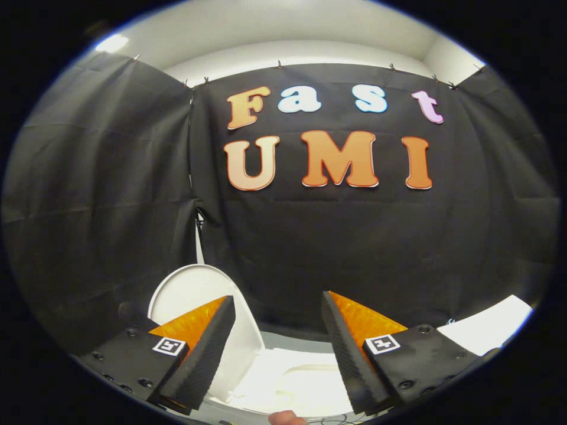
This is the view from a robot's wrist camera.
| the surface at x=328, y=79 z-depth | 93.0 centimeters |
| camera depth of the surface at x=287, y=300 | 123.9 centimeters |
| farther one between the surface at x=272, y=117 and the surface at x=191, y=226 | the surface at x=191, y=226 |
